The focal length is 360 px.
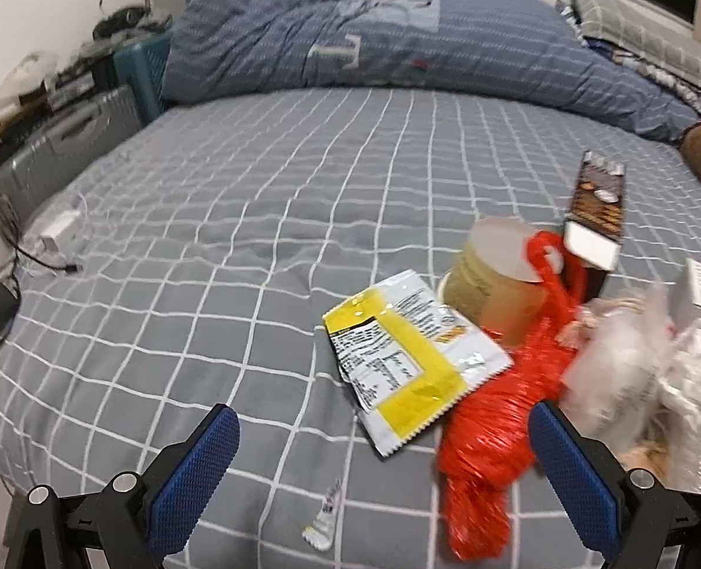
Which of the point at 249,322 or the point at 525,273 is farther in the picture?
the point at 249,322

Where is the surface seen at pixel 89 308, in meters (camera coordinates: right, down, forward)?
(-0.254, 0.018, 0.279)

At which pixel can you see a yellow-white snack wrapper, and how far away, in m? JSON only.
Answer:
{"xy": [409, 353], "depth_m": 0.197}

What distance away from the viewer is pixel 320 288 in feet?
0.909

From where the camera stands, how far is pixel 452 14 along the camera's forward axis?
654 millimetres

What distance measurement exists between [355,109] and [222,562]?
0.744m

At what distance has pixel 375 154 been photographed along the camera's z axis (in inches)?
19.06

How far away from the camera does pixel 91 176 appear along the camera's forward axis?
54.1 cm

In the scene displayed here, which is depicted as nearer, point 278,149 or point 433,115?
point 278,149

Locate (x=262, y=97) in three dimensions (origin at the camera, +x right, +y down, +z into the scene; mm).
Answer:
(-232, -480, 810)

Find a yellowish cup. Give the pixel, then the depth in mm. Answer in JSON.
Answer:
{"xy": [491, 283], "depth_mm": 206}

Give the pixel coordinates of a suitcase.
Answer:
[59,155]

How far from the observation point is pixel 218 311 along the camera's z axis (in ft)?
0.881

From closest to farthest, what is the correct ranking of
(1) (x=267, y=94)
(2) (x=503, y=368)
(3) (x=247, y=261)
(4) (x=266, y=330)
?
(2) (x=503, y=368) < (4) (x=266, y=330) < (3) (x=247, y=261) < (1) (x=267, y=94)

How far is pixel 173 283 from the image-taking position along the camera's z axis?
0.974 feet

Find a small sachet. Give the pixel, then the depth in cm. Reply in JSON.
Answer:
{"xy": [327, 516], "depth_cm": 16.2}

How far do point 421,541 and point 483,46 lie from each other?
2.931ft

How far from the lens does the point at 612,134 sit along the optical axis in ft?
2.058

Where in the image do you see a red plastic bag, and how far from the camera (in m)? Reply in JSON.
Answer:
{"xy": [497, 423], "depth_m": 0.152}

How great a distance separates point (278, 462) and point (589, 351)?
7.09 inches

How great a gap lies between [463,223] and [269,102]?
0.648 meters

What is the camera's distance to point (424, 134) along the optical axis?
1.808 ft
